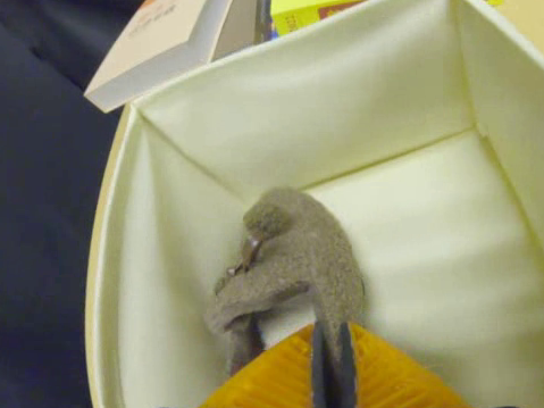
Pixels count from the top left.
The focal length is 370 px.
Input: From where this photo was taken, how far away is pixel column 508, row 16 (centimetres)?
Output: Somewhere near 28.6 cm.
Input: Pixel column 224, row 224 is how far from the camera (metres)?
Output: 0.234 m or so.
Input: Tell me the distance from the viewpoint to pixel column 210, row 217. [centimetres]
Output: Depth: 22.5 cm.
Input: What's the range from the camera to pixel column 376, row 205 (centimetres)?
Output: 24.4 cm.
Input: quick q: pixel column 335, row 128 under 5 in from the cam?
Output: nope
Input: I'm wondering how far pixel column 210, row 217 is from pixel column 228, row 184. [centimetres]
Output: I'd say 3.7 cm.
